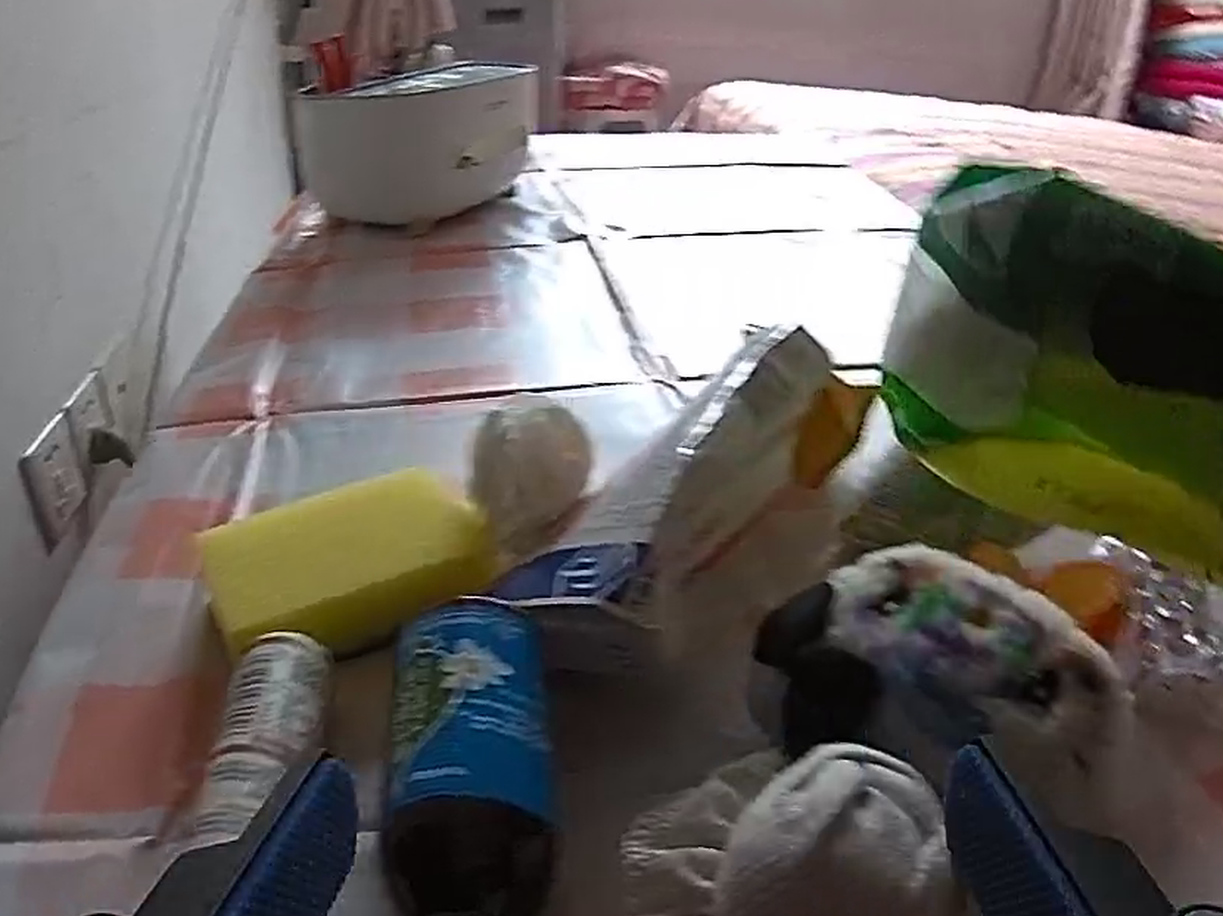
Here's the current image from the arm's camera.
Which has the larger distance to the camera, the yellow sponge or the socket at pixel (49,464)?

the socket

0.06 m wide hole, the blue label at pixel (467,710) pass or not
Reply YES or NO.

YES

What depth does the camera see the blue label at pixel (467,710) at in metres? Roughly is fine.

approx. 0.20 m

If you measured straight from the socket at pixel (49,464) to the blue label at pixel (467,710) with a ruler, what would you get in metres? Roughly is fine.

approx. 0.63 m

